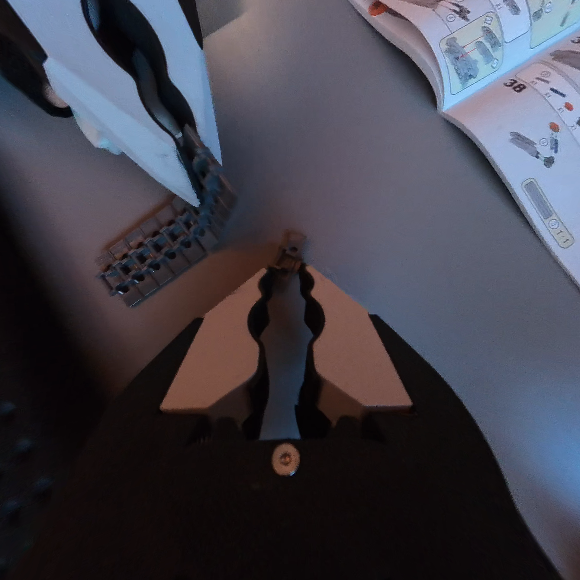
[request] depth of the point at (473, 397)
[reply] 14.2 centimetres
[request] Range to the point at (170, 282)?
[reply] 15.9 centimetres
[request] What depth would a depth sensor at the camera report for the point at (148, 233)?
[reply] 16.1 centimetres
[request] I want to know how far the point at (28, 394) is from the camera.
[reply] 13.3 centimetres
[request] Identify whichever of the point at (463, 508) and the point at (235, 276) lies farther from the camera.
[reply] The point at (235, 276)
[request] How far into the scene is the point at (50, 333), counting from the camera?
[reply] 14.4 centimetres
